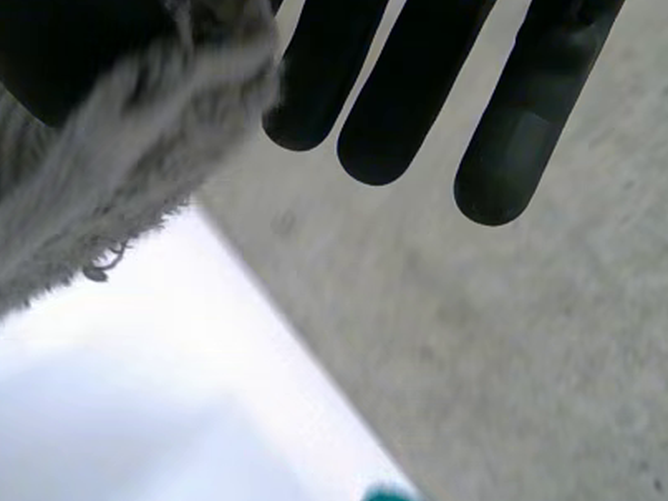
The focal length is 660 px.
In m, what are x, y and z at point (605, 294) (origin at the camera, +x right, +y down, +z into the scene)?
(0.262, 0.041, 0.653)

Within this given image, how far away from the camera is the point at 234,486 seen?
0.507 metres

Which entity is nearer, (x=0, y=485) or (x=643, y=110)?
(x=0, y=485)

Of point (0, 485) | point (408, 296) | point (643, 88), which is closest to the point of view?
point (0, 485)

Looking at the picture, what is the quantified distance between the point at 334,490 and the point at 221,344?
16.6 centimetres

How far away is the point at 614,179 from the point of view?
0.628 meters

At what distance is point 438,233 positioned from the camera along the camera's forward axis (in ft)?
2.247

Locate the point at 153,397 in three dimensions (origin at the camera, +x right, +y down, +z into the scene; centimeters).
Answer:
(-13.9, 11.2, 50.1)

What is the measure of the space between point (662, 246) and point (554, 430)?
0.703 feet

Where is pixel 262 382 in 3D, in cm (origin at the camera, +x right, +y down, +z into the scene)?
(-6.8, 12.3, 62.3)

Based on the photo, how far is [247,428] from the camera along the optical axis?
562 millimetres

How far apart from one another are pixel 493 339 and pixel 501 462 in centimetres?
13.4

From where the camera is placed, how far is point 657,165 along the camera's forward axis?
2.017ft

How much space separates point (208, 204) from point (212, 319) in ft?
0.548

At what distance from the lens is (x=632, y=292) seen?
646 millimetres

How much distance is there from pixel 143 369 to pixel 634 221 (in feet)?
1.521

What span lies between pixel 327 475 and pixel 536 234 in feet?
1.001

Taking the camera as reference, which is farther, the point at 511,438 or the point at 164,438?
the point at 511,438

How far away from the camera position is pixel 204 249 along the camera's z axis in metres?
0.684

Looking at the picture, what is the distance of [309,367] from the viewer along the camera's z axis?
70.9 centimetres

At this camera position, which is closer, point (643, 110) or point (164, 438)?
point (164, 438)

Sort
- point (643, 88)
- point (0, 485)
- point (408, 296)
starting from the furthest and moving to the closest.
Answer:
point (408, 296) → point (643, 88) → point (0, 485)

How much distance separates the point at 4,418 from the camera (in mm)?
406
